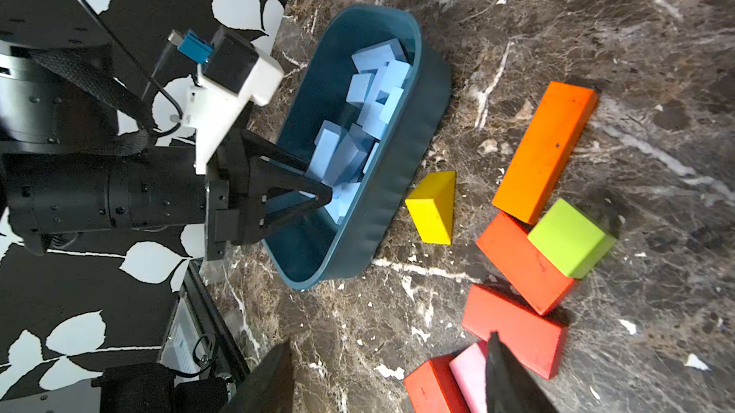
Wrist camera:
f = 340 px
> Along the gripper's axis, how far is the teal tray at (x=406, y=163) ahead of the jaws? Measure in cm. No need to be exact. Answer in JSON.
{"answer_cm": 20}
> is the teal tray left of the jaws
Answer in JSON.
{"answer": false}
